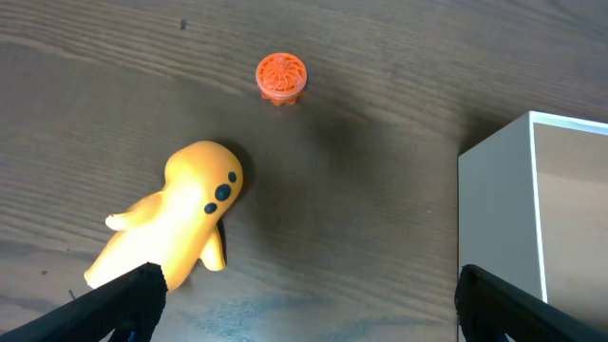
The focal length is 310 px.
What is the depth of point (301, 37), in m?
0.358
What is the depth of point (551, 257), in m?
0.299
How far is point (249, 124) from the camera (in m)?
0.319
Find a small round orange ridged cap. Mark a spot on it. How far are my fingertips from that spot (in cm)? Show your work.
Where the fingertips would meet: pixel (303, 280), depth ≈ 9.5 cm
Small round orange ridged cap: pixel (281, 75), depth ≈ 31.2 cm
Forward = object depth - fingertip depth = 31.2 - 9.5 = 21.7 cm
Right of the fingertips ≈ -2.4 cm
Down from the fingertips ≈ -13.1 cm
Distance = sqrt(forward^2 + right^2 + down^2) = sqrt(21.7^2 + (-2.4)^2 + (-13.1)^2) = 25.5 cm
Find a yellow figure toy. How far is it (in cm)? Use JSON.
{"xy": [167, 236], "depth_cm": 22.3}
